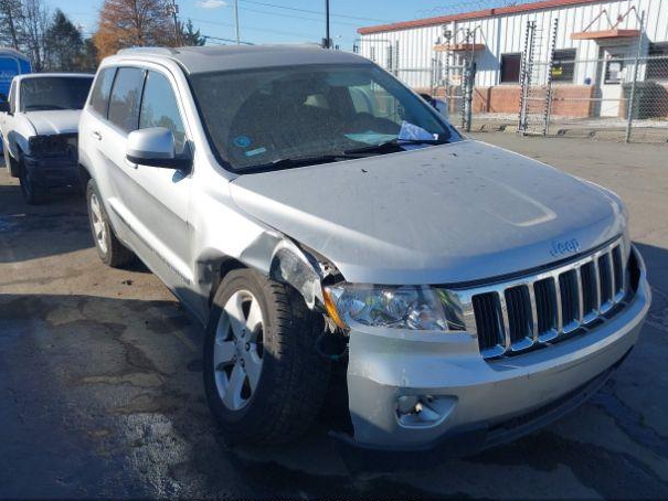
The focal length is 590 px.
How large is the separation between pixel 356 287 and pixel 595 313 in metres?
1.16

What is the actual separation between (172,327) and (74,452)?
1500 mm

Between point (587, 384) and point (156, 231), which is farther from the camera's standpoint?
point (156, 231)

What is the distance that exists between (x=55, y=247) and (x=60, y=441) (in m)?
3.99

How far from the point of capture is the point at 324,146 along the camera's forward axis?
138 inches

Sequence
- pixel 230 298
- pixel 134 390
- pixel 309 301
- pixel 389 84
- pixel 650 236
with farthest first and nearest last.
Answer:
pixel 650 236 → pixel 389 84 → pixel 134 390 → pixel 230 298 → pixel 309 301

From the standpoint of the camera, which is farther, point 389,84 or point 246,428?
point 389,84

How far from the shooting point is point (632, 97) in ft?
43.3

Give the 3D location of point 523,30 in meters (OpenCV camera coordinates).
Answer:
(7.62, -8.83, 23.44)

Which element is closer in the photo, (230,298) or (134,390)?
(230,298)

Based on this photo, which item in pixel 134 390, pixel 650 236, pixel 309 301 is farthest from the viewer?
pixel 650 236

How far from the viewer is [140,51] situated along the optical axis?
464cm

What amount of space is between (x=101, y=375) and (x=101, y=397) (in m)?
0.29

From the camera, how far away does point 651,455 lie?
2.81 metres

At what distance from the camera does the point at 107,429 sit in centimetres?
313

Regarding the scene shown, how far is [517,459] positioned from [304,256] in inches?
57.2

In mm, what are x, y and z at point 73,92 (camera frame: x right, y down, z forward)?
(-4285, -2606, 9627)

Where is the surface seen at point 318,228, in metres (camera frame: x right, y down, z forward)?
(-0.06, -0.09, 2.46)

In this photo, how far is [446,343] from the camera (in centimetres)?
218

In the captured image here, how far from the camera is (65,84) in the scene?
9.70 m

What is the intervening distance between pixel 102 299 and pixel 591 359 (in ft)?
12.9

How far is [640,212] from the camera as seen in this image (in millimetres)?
7268

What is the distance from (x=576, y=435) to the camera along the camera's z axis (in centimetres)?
298
